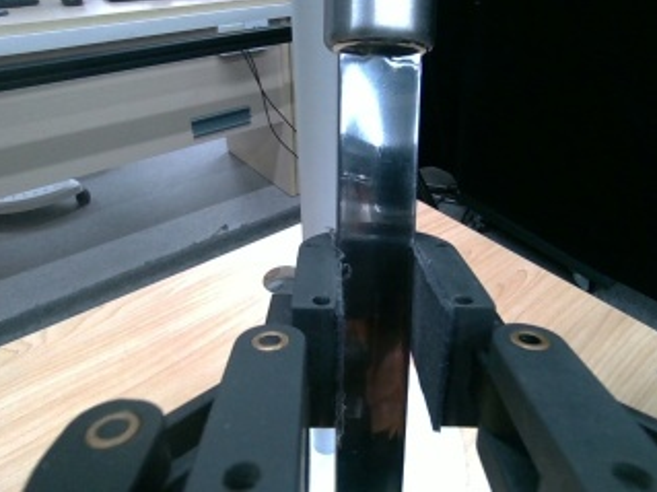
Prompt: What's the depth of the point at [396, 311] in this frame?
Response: Somewhere near 95mm.

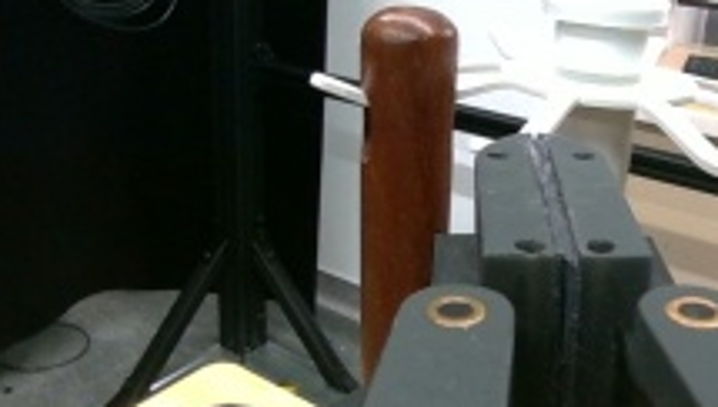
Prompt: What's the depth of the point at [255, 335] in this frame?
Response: Somewhere near 1851mm.

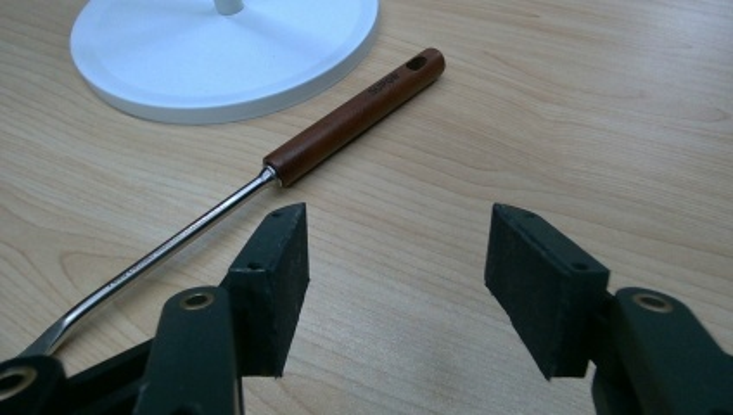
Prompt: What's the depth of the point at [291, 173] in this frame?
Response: Somewhere near 179mm.

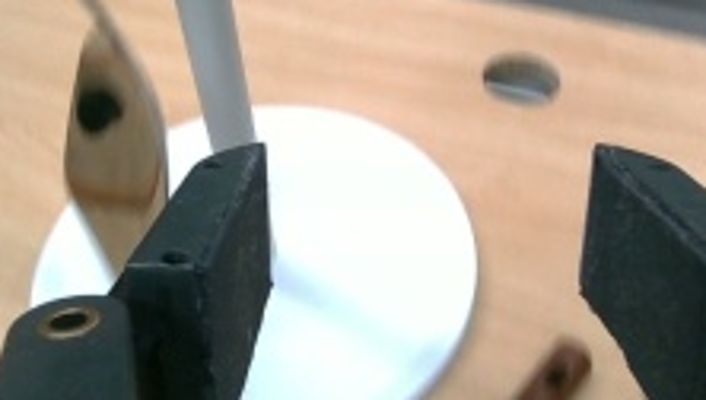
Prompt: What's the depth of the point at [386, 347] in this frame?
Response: Somewhere near 299mm.

